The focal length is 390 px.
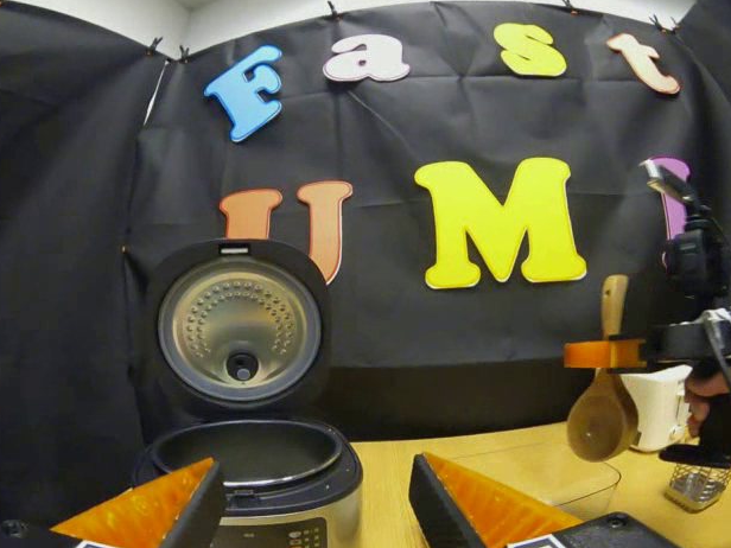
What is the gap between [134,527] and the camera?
0.069 meters

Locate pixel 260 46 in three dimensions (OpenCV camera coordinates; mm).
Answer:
(-294, -815, 937)

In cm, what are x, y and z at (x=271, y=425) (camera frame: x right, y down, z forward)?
(-10.8, 20.1, 39.8)

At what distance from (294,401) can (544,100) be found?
0.862m

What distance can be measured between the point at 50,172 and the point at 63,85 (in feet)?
0.996

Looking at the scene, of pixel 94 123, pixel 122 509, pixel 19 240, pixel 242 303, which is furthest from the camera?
pixel 94 123

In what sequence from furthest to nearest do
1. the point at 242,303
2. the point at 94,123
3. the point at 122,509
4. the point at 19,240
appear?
the point at 94,123 > the point at 19,240 > the point at 242,303 > the point at 122,509

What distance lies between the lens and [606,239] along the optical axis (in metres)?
0.657

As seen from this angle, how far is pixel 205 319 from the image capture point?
0.403 m

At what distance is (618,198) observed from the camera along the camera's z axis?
655mm

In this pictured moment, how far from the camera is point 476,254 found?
0.720 m

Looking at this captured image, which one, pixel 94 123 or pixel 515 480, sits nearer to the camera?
pixel 515 480

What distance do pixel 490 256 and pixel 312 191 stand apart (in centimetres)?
41.5

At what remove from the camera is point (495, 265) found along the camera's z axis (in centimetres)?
70.5

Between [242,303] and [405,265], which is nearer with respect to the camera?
[242,303]

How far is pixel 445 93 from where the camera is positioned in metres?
0.776

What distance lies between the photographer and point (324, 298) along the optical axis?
0.422 metres

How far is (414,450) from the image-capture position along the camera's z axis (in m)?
0.639

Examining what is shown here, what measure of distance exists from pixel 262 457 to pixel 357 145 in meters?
0.736

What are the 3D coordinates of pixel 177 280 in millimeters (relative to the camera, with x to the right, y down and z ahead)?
(-203, 5, 373)

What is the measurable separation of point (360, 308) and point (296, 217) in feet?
0.897

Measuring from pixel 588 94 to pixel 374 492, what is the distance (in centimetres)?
103.1
